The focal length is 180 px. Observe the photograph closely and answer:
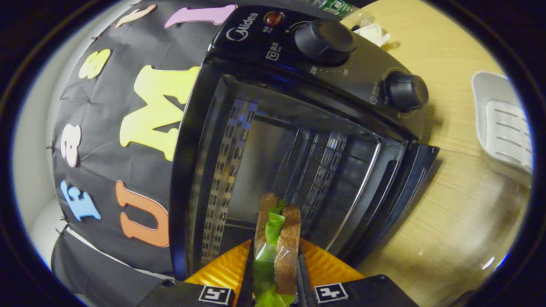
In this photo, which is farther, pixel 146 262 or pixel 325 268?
pixel 146 262

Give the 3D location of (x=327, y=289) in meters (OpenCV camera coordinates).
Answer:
(0.025, 0.066, 0.051)

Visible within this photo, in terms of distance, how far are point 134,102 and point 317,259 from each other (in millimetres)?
705

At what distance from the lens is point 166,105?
0.47 m

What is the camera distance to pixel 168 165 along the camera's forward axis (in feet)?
1.65

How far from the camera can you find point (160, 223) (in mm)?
533

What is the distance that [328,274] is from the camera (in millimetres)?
69

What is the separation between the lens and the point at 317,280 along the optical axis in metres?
0.07

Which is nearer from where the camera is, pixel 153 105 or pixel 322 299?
pixel 322 299

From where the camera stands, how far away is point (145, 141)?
0.48 m

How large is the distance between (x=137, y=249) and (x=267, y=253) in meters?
0.93

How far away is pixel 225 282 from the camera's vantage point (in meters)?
0.06

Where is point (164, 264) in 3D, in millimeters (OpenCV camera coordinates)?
(-554, 610, 571)

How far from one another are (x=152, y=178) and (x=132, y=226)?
325 mm

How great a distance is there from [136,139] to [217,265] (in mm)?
612

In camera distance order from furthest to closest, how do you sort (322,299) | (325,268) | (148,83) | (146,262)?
1. (146,262)
2. (148,83)
3. (325,268)
4. (322,299)

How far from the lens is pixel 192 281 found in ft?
0.19

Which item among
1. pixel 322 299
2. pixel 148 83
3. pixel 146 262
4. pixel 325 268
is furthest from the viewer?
pixel 146 262

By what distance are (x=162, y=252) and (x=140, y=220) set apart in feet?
0.69

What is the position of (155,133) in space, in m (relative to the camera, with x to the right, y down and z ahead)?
(-0.390, -0.089, 0.484)

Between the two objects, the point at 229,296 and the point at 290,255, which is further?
the point at 290,255

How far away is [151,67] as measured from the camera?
433mm

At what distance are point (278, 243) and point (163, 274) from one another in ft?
3.39
